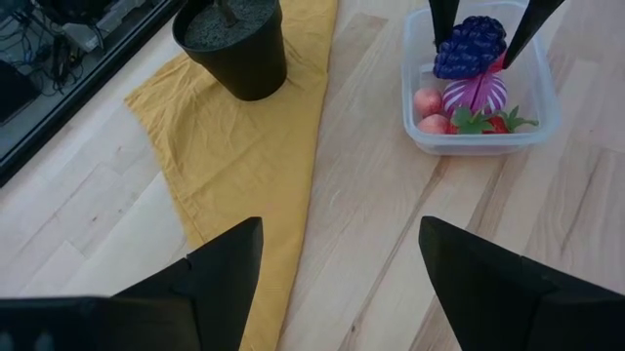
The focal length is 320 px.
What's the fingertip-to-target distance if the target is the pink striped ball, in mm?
245 mm
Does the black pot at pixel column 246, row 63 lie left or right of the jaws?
left
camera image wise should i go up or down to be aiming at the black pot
up
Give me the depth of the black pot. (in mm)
332 mm
